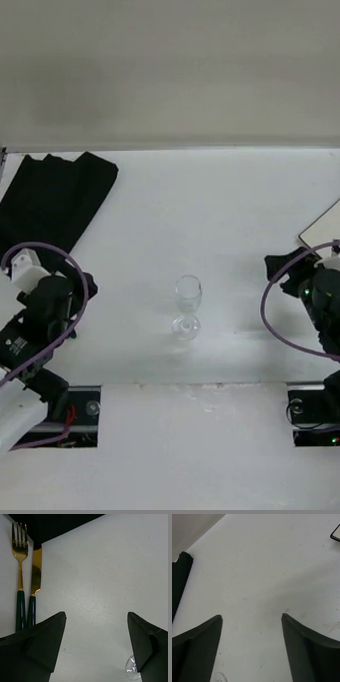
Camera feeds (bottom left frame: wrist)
With respect to the gripper tips, the lateral displacement of the gold fork at pixel (19,553) is 14 cm left.
